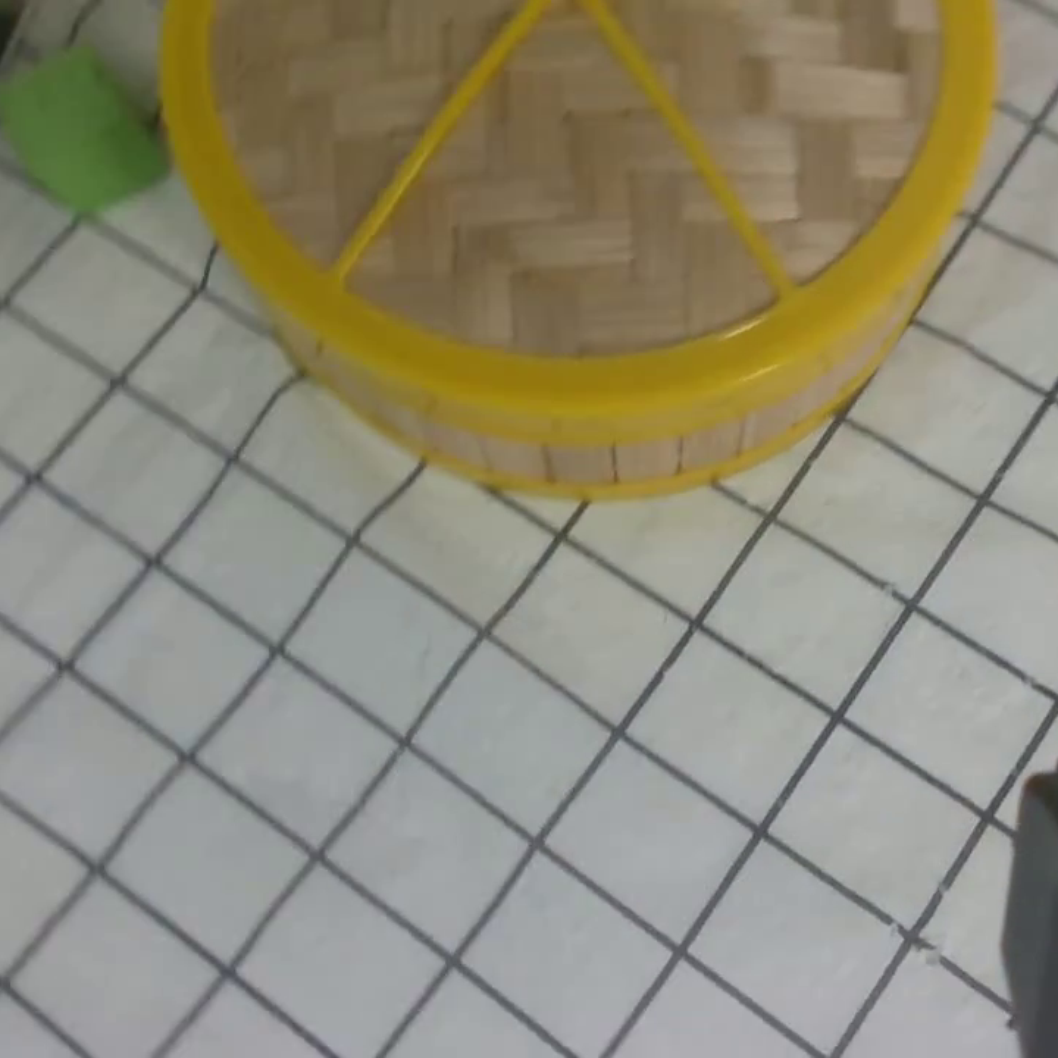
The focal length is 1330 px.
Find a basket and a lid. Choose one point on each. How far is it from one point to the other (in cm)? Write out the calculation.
Basket: at (565, 447), depth ≈ 35.7 cm
Lid: at (579, 163), depth ≈ 33.5 cm
Difference in the image plane ≈ 6.9 cm
Depth difference = 35.7 - 33.5 = 2.2 cm
Distance = √(difference in the image plane² + depth difference²) = √(6.9² + 2.2²) = 7.2 cm
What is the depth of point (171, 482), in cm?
40.8
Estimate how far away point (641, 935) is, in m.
0.37
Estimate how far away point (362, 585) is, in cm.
39.7
